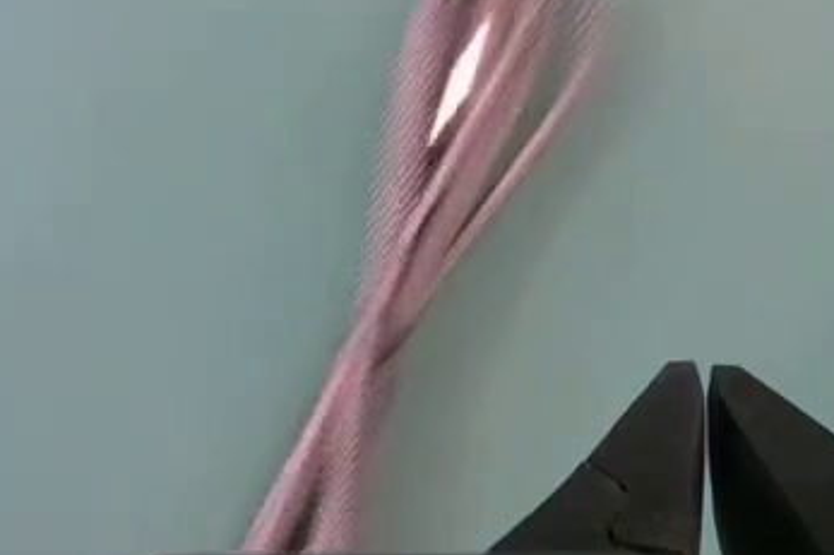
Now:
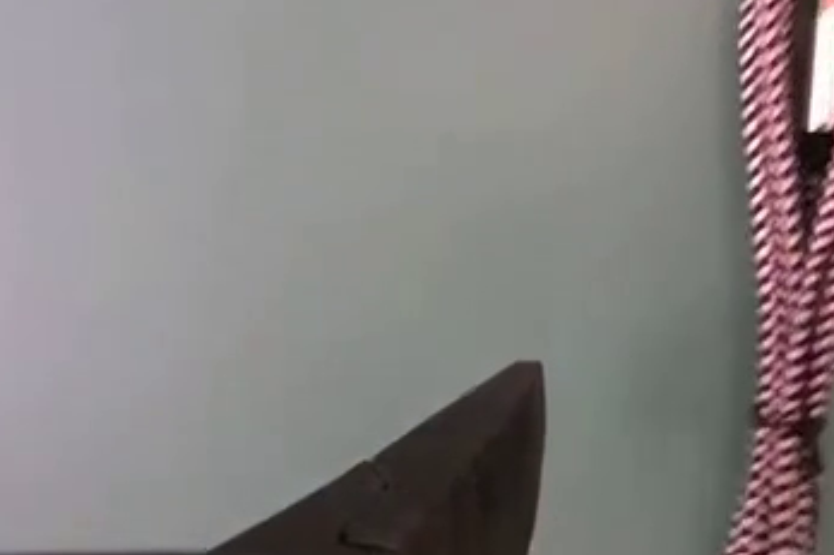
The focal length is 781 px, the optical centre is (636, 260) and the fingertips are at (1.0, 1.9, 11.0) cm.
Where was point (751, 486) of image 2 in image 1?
[325, 396]
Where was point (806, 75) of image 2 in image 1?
[436, 105]
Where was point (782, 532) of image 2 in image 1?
[350, 426]
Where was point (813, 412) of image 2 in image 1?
[383, 336]
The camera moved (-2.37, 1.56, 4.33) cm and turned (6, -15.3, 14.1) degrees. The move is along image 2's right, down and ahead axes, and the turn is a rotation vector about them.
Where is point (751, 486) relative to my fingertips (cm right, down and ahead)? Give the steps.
In image 1: (325, 396)
Lens distortion: small
Without the rotation = (325, 396) rotated by (-6, 15.3, -14.1) degrees = (591, 516)
Parallax in x = 591 - 751 = -160 px
Pixels from centre = 591 - 636 = -45 px
Depth = (focal length · move right - pixels from centre · move ahead) / parallax = (781 · (-2.37) - (-45) · 4.33) / (-160) = (-1850.97 - (-194.85)) / (-160) = -1656.12 / (-160) = 10.4 cm
Right of the camera = (x - centre x) · depth / focal length = (751 - 636) · 10.4 / 781 = 1.5 cm
Down from the camera = (y - centre y) · depth / focal length = (486 - 260) · 10.4 / 781 = 3.0 cm
Offset = (right, down, depth) - fingertips = (1.5, 3.0, 10.4) - (1.0, 1.9, 11.0) = (0.5, 1.1, -0.6) cm
Between the fingers? yes
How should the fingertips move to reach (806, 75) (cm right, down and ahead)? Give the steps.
In image 1: (436, 105)
Lens distortion: small
Without the rotation = (436, 105) rotated by (-6, 15.3, -14.1) degrees = (628, 218)
Parallax in x = 628 - 806 = -178 px
Pixels from centre = 628 - 636 = -8 px
Depth = (focal length · move right - pixels from centre · move ahead) / parallax = (781 · (-2.37) - (-8) · 4.33) / (-178) = (-1850.97 - (-34.64)) / (-178) = -1816.33 / (-178) = 10.2 cm
Right of the camera = (x - centre x) · depth / focal length = (806 - 636) · 10.2 / 781 = 2.2 cm
Down from the camera = (y - centre y) · depth / focal length = (75 - 260) · 10.2 / 781 = -2.4 cm
Offset = (right, down, depth) - fingertips = (2.2, -2.4, 10.2) - (1.0, 1.9, 11.0) = (1.2, -4.3, -0.8) cm
Between the fingers? no
